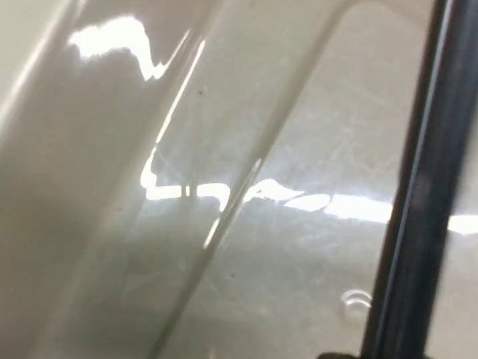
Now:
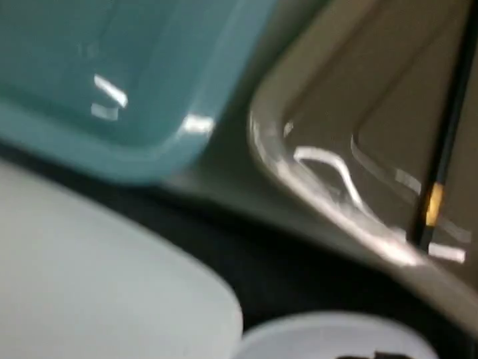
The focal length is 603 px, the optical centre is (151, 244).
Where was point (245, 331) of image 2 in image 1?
out of view
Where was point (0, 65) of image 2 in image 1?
out of view
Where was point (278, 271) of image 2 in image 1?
out of view
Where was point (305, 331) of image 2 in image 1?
out of view
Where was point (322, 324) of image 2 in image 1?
out of view
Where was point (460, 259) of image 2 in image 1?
out of view
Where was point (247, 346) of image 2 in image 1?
out of view
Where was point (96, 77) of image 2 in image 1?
out of view
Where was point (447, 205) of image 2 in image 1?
out of view
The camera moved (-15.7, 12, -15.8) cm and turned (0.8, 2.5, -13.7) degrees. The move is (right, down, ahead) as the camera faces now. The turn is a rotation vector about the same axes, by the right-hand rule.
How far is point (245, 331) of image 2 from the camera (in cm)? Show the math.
Match in image 1: out of view, so can't triangulate
Depth ≈ 33.3 cm
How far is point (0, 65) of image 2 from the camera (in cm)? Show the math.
Match in image 1: out of view, so can't triangulate
Depth ≈ 32.3 cm
